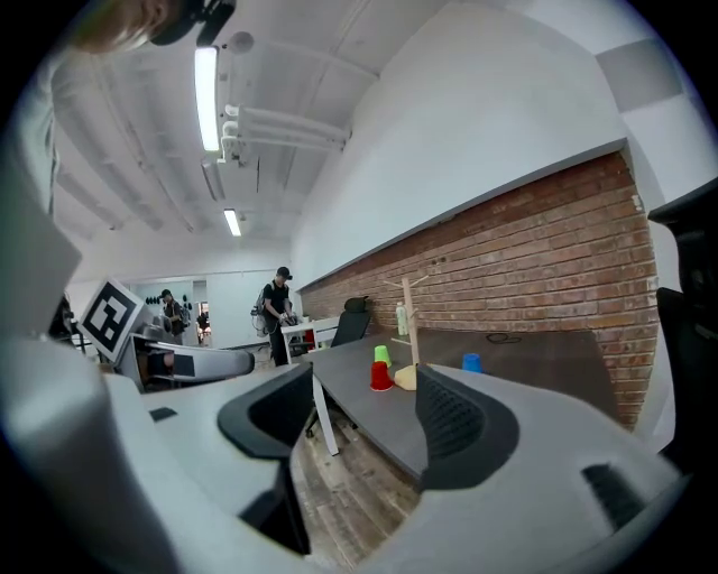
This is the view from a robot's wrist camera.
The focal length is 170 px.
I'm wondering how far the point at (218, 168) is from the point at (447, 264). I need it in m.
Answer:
2.733 m.
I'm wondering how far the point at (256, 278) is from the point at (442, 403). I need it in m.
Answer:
5.354 m.
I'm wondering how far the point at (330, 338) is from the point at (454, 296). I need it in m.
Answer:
1.374 m.
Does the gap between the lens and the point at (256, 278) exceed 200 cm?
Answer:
Yes.
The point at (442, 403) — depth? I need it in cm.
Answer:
6.3 cm.
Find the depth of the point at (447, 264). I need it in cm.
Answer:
97.4 cm.
